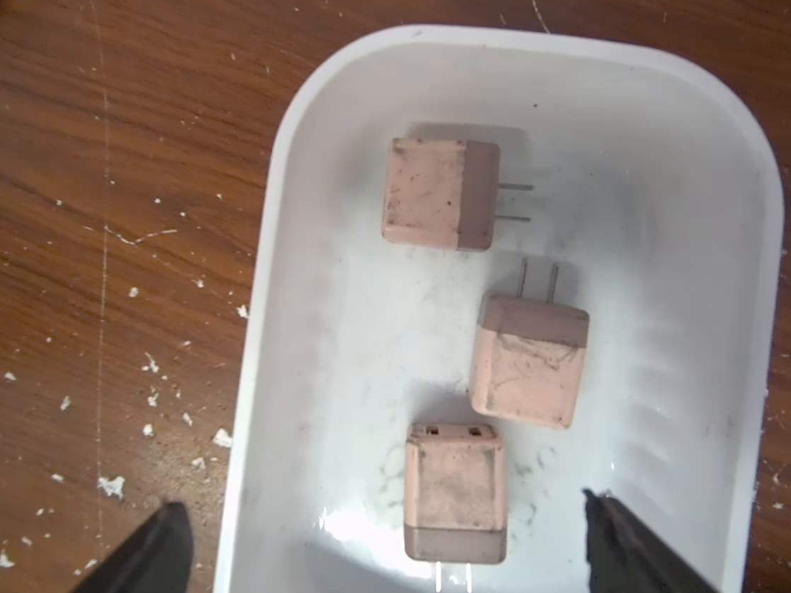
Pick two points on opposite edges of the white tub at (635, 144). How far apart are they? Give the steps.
Real size: about 16.4 cm
Edges: (246, 342), (763, 400)
Apparent size = sqrt((763 - 246)^2 + (400 - 342)^2) = 520 px
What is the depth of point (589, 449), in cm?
21.0
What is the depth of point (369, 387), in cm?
21.8
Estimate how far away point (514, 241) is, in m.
0.216
